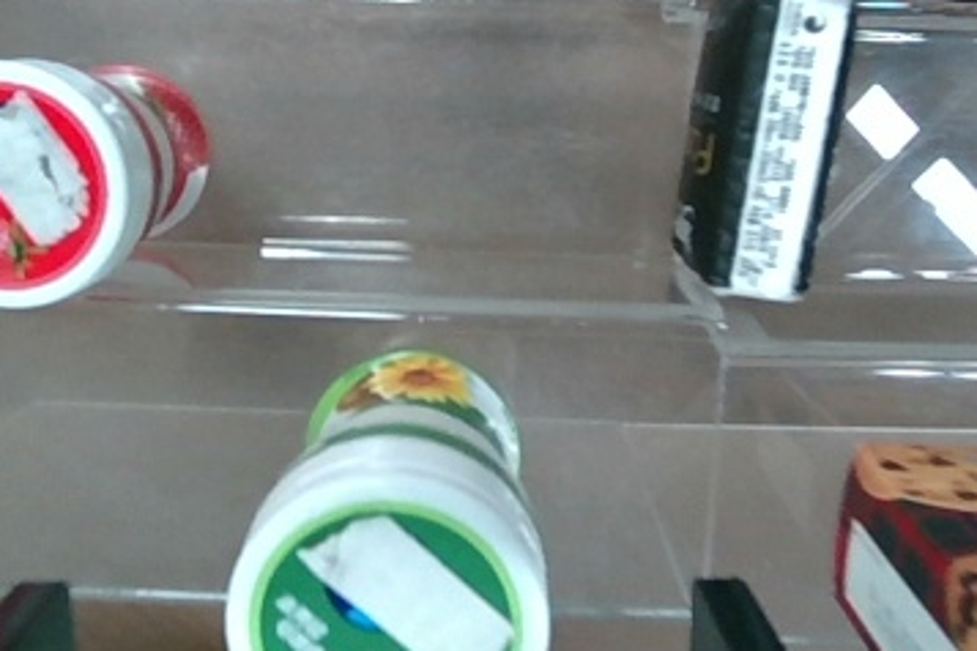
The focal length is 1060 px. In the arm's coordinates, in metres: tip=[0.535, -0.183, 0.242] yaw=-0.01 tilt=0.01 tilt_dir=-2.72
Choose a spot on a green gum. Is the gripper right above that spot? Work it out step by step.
Green gum: at (395, 586)
Going straight down, the gripper lands at: (395, 538)
Error right in the image: about 0.000 m
Error up in the image: about -0.008 m
Image right, in the arm's axes = (cos(yaw), sin(yaw)) = (cos(-0.01), sin(-0.01)) = (1.000, -0.010)
Image up, in the arm's axes = (-sin(yaw), cos(yaw)) = (0.010, 1.000)
Move = error right * image right + error up * image up = 0.000 * (1.000, -0.010) + (-0.008) * (0.010, 1.000) = (0.000, -0.008) m
Goal = tip + move = (0.535, -0.183) + (0.000, -0.008) = (0.535, -0.191) m
Length of the move = sqrt(0.000^2 + (-0.008)^2) = 0.008 m
Lined up (within 0.02 m)? 0.008 < 0.02, so yes
